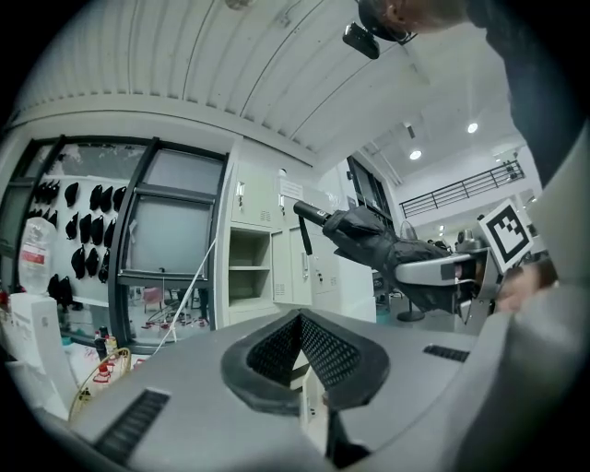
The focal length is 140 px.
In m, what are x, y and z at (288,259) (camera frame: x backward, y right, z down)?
(-0.746, -0.044, 0.128)

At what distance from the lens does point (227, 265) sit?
0.649 metres

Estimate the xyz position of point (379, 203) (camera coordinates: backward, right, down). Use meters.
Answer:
(-4.619, 3.065, -1.214)

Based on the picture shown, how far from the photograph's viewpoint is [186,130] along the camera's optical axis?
1068mm

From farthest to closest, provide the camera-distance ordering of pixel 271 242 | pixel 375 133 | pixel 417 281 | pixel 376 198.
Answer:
pixel 376 198, pixel 375 133, pixel 271 242, pixel 417 281

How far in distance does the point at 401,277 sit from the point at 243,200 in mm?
824

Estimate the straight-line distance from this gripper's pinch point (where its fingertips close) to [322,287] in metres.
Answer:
0.951

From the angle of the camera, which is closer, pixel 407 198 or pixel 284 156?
pixel 284 156

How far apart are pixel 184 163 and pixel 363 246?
2015 millimetres

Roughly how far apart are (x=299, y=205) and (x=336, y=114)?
1838 mm

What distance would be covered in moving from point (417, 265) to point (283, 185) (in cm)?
98.9

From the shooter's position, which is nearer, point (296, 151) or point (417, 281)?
point (417, 281)

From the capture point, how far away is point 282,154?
175.4 cm

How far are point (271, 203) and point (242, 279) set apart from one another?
2.145ft

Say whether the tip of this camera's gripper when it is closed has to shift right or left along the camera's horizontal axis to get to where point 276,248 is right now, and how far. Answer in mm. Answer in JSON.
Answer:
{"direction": "left", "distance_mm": 128}

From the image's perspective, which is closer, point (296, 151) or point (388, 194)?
point (296, 151)

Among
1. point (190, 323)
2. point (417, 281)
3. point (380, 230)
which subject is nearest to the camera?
point (417, 281)

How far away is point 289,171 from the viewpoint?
1.749 meters

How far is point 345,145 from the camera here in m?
1.535

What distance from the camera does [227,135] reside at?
128.6 centimetres

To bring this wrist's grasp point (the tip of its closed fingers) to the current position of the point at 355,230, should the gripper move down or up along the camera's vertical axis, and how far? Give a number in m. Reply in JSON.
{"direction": "up", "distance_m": 0.061}

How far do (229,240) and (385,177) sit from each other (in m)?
6.877

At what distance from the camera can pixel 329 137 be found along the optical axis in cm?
169.8

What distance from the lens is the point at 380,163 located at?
4.737 metres

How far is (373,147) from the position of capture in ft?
13.196

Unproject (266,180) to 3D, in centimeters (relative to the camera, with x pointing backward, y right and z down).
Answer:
(-92.5, -20.6, -39.3)

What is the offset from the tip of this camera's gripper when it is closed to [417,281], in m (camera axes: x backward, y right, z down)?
(-0.030, 0.146, 0.005)
